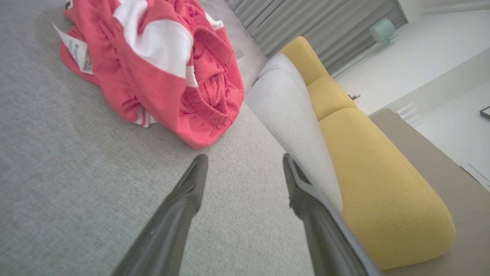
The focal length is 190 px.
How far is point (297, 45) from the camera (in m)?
2.554
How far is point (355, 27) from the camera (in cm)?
299.0
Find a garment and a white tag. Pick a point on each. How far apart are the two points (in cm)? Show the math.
Garment: pixel (167, 78), depth ≈ 14.3 cm
White tag: pixel (75, 45), depth ≈ 14.6 cm
Offset across the image ≈ 8.5 cm
Depth offset = 14.6 - 14.3 = 0.3 cm
Total distance = sqrt(offset across the image^2 + depth offset^2) = sqrt(8.5^2 + 0.3^2) = 8.5 cm
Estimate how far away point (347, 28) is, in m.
3.012
